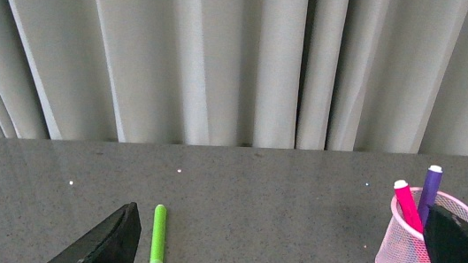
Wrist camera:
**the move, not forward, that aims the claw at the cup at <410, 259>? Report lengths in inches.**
right by 6.5, then down by 8.8

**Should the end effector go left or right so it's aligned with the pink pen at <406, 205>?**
right

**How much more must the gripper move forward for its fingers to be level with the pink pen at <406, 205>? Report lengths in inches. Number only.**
8.1

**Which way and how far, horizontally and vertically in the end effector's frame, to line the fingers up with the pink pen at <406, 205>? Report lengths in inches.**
right by 6.2, then down by 6.6

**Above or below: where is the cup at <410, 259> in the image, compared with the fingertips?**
below

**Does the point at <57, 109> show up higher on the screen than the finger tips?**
yes

